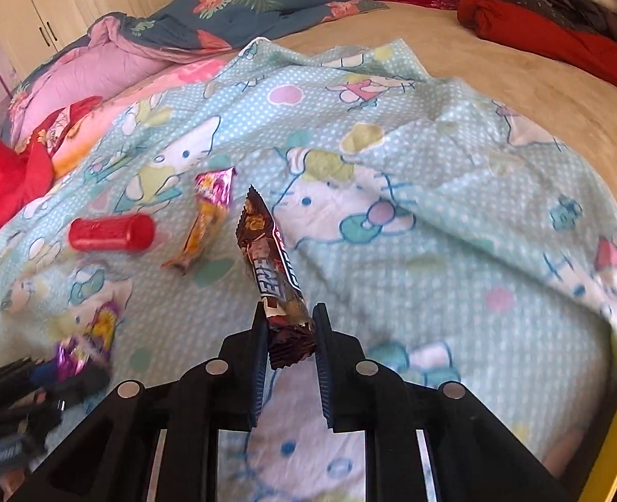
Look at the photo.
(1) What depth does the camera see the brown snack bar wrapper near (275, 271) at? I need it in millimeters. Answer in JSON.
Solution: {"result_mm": 120}
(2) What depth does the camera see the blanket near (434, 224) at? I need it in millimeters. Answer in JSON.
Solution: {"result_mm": 143}
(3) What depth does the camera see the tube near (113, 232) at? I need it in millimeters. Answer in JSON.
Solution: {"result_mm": 183}
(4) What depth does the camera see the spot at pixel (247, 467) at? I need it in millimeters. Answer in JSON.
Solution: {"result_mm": 99}
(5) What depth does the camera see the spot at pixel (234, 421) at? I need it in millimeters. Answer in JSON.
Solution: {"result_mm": 65}
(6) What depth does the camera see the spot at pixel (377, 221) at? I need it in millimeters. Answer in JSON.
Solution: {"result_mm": 172}
